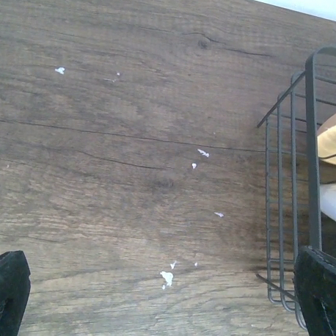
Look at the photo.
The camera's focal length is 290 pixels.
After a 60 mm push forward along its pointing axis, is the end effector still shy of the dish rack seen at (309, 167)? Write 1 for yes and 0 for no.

1

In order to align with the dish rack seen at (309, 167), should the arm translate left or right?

right

